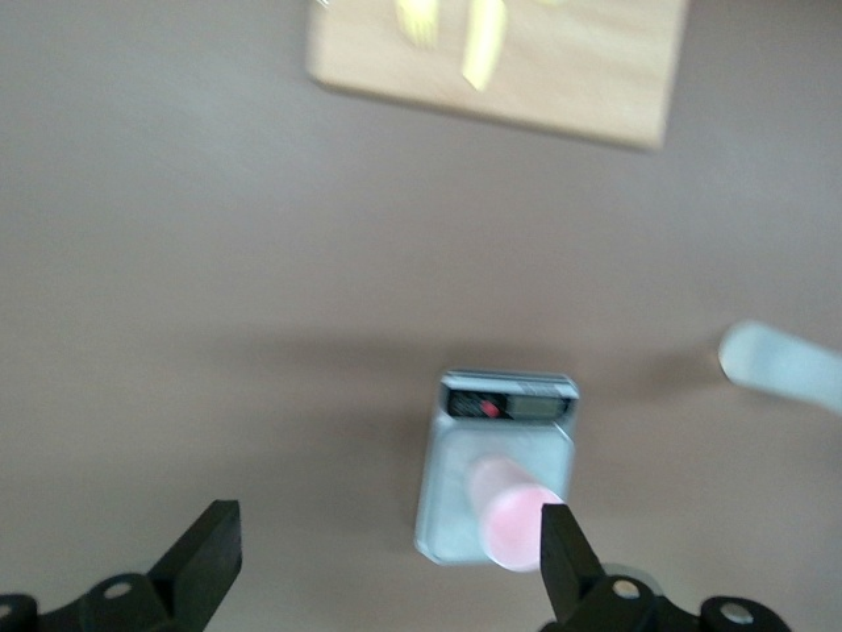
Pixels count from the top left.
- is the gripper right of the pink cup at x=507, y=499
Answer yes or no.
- no
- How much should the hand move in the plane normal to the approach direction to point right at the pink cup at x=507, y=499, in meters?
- right: 0.078 meters and down: 0.108 meters
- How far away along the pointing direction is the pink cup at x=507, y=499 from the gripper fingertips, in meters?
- roughly 0.249 meters
